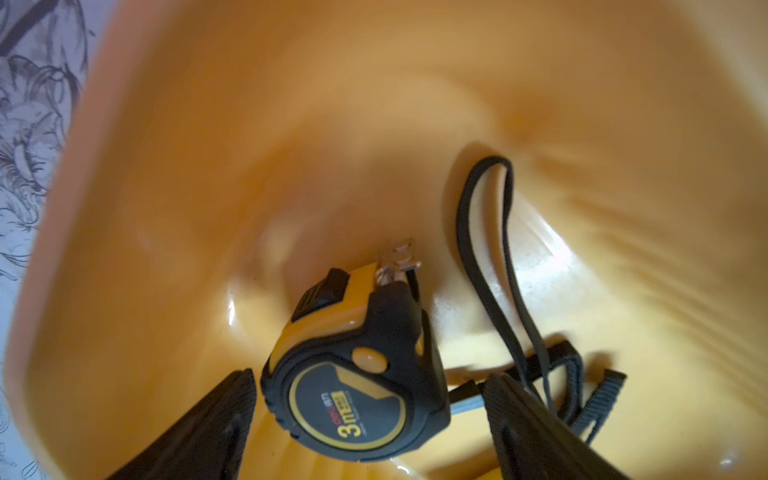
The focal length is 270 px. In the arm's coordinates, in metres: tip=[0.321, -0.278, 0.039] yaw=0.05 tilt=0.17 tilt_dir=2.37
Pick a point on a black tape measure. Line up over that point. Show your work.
Black tape measure: pixel (356, 389)
Where the gripper would land: (374, 388)
Error right in the picture ≈ -0.003 m
Error up in the picture ≈ 0.013 m
Picture right, in the arm's axes = (cos(yaw), sin(yaw)) = (cos(0.05), sin(0.05)) = (0.999, 0.050)
Picture up, in the arm's axes = (-sin(yaw), cos(yaw)) = (-0.050, 0.999)
Move = error right · picture right + error up · picture up = -0.003 · (0.999, 0.050) + 0.013 · (-0.050, 0.999) = (-0.004, 0.013) m
New position = tip + move = (0.321, -0.278) + (-0.004, 0.013) = (0.317, -0.265) m
Distance to move = √((-0.004)² + 0.013²) = 0.014 m
Already lined up (within 0.02 m)? 0.014 < 0.02, so yes
